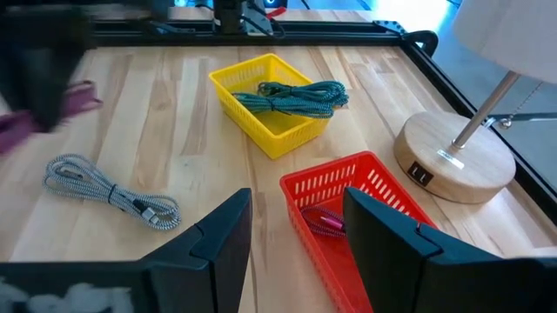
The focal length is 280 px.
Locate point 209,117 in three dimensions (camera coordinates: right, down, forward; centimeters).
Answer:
(-9.8, -5.4, 40.9)

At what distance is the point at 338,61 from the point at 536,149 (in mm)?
1921

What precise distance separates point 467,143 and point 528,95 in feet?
8.09

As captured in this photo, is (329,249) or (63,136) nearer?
(329,249)

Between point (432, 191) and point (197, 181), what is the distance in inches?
11.15

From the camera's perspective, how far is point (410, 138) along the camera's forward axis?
0.36m

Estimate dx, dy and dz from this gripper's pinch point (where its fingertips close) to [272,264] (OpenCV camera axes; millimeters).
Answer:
(-15, 88, 166)

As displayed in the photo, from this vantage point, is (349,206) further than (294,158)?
No

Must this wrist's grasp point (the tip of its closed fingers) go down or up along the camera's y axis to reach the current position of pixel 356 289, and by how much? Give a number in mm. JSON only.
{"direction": "down", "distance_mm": 107}

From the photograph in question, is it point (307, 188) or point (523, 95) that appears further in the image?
point (523, 95)

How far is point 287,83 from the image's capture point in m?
0.43

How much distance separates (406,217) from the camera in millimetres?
82

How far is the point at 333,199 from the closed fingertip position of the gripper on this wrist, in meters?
0.23

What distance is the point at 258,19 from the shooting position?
0.53 metres

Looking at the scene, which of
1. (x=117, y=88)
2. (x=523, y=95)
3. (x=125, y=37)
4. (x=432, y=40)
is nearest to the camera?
(x=117, y=88)

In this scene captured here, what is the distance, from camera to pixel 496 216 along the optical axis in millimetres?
331

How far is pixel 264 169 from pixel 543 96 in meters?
2.76

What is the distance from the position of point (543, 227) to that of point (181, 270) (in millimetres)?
436

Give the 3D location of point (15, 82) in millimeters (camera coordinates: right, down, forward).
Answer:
(-171, -48, 183)

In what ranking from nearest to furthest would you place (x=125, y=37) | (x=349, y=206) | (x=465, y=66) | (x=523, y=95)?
(x=349, y=206) → (x=125, y=37) → (x=523, y=95) → (x=465, y=66)

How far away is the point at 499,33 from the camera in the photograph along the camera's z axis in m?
0.22

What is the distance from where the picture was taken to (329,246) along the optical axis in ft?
0.95

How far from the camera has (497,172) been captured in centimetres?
33.4

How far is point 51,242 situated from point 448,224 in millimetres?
417

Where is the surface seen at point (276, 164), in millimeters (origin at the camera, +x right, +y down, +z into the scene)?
(-1, 12, 360)

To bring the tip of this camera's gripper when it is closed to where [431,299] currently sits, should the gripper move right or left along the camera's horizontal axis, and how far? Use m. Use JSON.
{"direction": "right", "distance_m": 0.023}

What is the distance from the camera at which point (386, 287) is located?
7.9 cm
